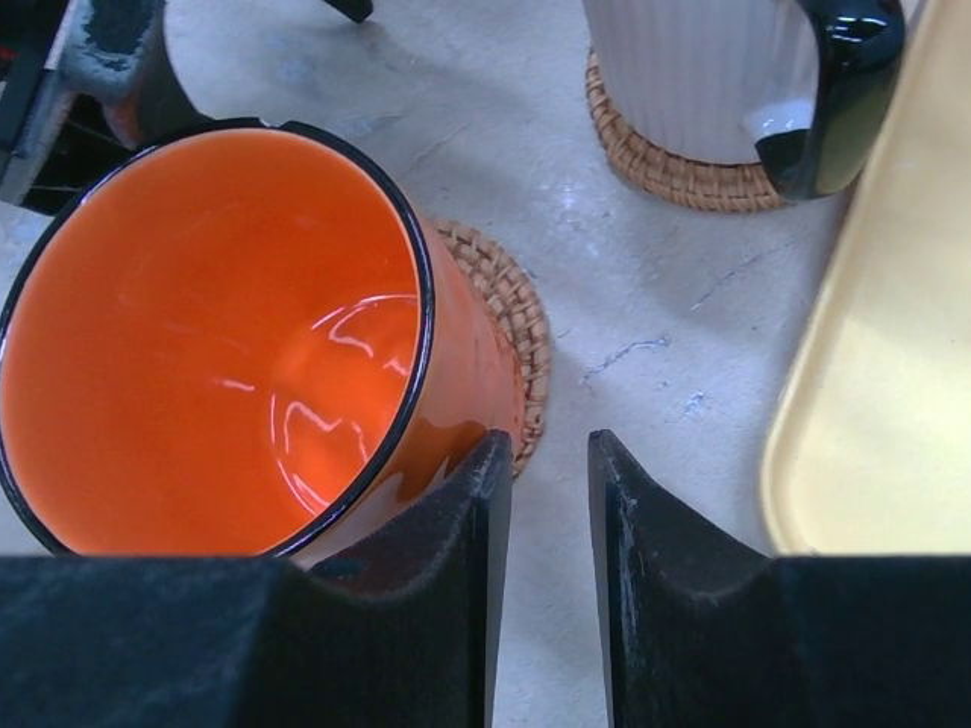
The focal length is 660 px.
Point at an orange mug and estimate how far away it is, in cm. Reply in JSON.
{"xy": [251, 375], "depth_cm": 17.3}
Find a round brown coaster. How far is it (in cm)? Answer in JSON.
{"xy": [715, 188], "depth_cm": 19.6}
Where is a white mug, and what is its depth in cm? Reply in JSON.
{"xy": [745, 82], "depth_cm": 15.1}
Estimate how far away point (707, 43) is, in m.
0.141
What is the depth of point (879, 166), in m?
0.190
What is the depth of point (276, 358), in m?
0.178
